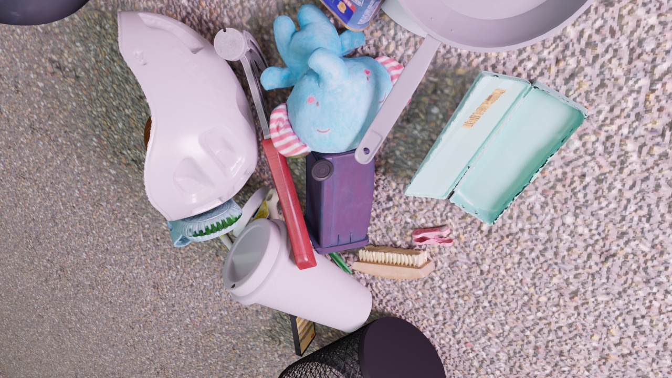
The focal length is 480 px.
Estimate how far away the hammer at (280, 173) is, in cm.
63.2
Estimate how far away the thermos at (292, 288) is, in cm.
73.8
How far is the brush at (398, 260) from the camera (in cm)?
71.9
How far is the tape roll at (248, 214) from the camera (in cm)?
77.3
